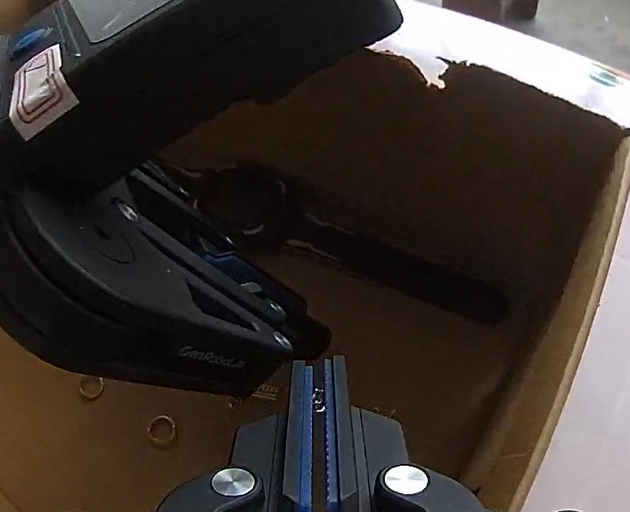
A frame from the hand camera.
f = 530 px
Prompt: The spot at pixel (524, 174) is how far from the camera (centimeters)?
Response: 17.1 cm

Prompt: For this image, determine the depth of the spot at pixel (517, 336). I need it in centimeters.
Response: 21.9 cm

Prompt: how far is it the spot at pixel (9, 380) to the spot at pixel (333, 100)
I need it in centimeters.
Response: 20.2 cm

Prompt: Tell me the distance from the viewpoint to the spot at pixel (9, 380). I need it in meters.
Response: 0.227 m

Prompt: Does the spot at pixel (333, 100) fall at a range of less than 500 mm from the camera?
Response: yes

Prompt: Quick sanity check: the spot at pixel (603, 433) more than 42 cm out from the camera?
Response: no

